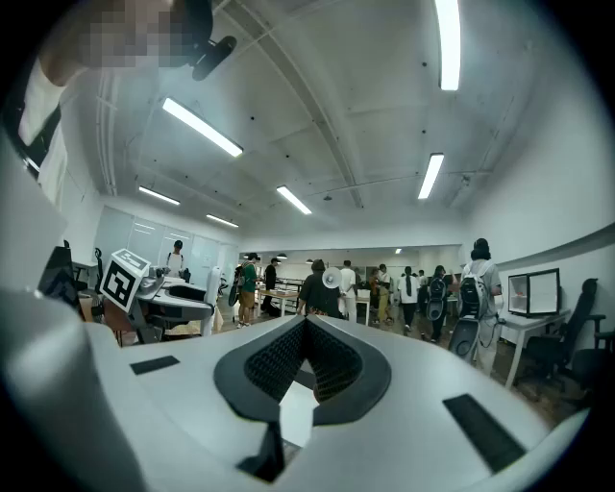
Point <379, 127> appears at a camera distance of 178.0 cm.
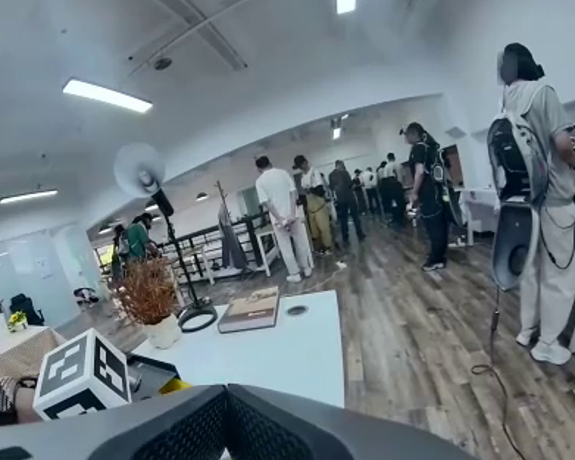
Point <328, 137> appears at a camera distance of 647.9 cm.
